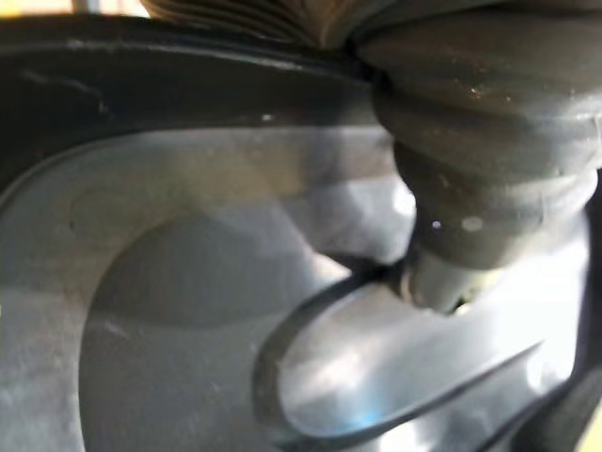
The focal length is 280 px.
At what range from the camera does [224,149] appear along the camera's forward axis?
0.090 meters

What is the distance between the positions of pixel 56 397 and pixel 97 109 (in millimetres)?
103

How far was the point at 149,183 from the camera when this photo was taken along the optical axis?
3.70 inches

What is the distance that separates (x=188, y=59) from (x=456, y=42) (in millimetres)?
70

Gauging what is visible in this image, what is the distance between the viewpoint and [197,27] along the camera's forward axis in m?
0.072

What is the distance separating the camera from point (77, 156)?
8.6 cm

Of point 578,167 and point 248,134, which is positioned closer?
point 578,167

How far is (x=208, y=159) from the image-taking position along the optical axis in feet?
0.296

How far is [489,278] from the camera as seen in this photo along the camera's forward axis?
80mm

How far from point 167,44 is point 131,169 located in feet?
0.127

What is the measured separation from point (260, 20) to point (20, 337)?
13.3 cm

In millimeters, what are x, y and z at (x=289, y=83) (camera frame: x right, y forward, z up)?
(-6, 86, 45)

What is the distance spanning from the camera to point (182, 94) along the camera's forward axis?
91mm

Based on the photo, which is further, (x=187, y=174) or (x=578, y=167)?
(x=187, y=174)

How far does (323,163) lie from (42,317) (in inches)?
4.32

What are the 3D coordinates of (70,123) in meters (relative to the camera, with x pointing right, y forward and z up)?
(-0.072, 0.086, 0.034)

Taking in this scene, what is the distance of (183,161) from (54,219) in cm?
5.0

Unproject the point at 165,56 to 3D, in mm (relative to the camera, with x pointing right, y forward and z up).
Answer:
(-39, 78, 49)

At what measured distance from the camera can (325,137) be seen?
9.1 centimetres

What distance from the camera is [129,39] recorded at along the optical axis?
6.9cm

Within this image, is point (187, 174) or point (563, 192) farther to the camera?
point (187, 174)
